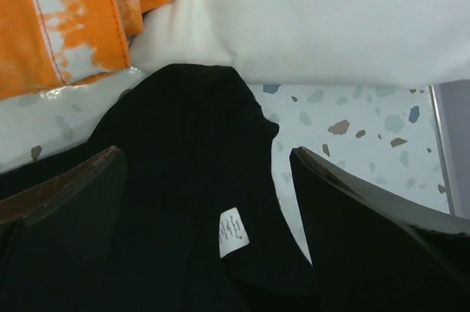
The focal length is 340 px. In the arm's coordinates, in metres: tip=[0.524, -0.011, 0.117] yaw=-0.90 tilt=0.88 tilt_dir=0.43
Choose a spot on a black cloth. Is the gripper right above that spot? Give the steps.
Black cloth: pixel (177, 126)
Spot straight below the gripper: (171, 135)
Error right in the picture ≈ 0.004 m
Error up in the picture ≈ 0.006 m
Picture right, in the arm's axes = (cos(yaw), sin(yaw)) = (cos(-0.90), sin(-0.90)) = (0.622, -0.783)
Picture up, in the arm's axes = (-sin(yaw), cos(yaw)) = (0.783, 0.622)
Move = error right · picture right + error up · picture up = 0.004 · (0.622, -0.783) + 0.006 · (0.783, 0.622) = (0.007, 0.001) m
Target = tip + move = (0.524, -0.011) + (0.007, 0.001) = (0.531, -0.010) m
Length of the move = √(0.007² + 0.001²) = 0.007 m
Lined up (within 0.02 m)? 0.007 < 0.02, so yes
